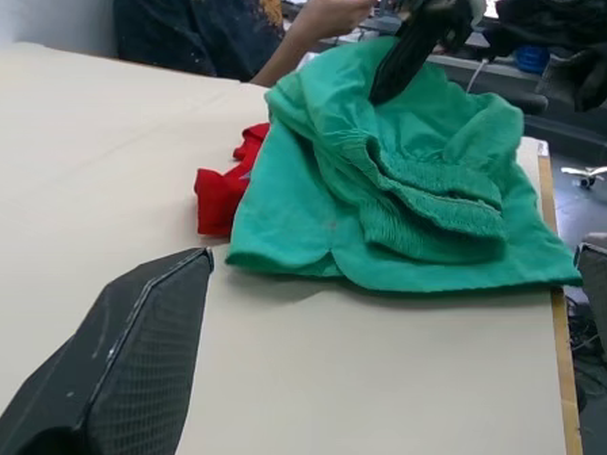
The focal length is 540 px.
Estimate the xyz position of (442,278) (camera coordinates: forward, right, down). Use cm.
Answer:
(33.7, 8.9, 3.2)

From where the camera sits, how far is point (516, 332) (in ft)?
1.010

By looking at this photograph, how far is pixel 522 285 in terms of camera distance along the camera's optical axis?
1.113ft

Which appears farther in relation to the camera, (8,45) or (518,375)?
(8,45)

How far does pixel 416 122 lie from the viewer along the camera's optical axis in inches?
17.02

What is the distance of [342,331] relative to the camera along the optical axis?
0.297 meters

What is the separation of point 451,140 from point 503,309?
0.509 feet

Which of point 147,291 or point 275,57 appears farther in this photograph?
point 275,57

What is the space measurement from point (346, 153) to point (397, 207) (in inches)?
2.06

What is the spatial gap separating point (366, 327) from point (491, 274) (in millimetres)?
101

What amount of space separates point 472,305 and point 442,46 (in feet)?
0.706

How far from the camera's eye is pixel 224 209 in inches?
14.74

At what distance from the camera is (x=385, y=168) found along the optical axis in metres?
0.379

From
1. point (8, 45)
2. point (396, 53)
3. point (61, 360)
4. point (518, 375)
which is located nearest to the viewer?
point (61, 360)

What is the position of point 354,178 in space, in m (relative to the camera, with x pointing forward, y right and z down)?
(0.377, 0.036, -0.035)

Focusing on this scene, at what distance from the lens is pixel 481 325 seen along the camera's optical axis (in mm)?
310

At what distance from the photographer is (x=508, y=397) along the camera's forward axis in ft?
0.873

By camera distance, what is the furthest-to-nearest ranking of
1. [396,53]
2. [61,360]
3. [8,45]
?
[8,45]
[396,53]
[61,360]

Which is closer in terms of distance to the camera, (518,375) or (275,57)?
(518,375)

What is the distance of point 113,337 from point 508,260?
1.088ft

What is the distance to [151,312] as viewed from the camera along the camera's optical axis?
0.074 m

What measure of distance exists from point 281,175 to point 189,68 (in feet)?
2.165

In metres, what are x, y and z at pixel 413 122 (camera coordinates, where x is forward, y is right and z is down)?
(0.431, 0.090, -0.086)
